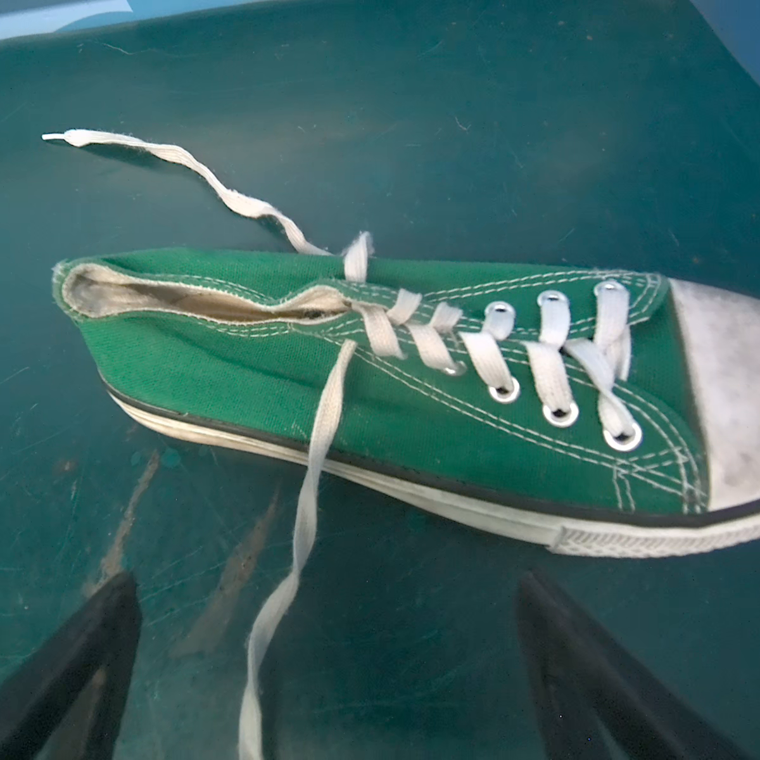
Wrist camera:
From what you can see on screen, is the ribbed white sole near 565,534 up or down from the sneaker near 612,413?
Down
So in this frame, is the sneaker near 612,413 off to the right or the left of the gripper?
Right
keeping the gripper still, which horizontal direction in the frame should the ribbed white sole near 565,534 go to line up with it?
Left
